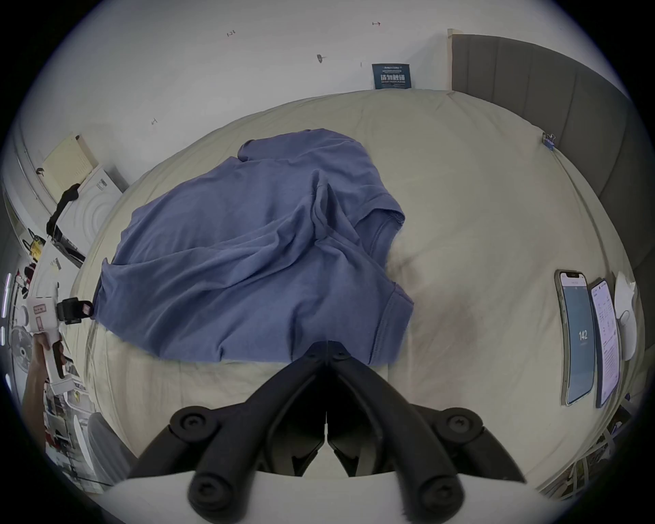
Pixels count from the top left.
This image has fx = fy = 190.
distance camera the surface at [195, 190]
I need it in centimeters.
30.8
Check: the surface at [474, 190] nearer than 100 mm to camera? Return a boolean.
false
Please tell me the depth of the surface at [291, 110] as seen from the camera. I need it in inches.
20.3
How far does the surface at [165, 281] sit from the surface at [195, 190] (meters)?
0.207
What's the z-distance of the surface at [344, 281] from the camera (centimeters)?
15.3
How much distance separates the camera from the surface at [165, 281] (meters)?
0.194
